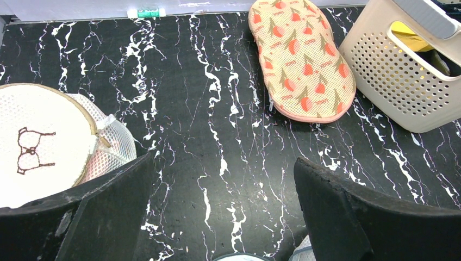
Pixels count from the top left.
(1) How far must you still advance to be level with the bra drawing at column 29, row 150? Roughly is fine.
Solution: 8 centimetres
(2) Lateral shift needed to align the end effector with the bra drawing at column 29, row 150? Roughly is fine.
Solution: left: 23 centimetres
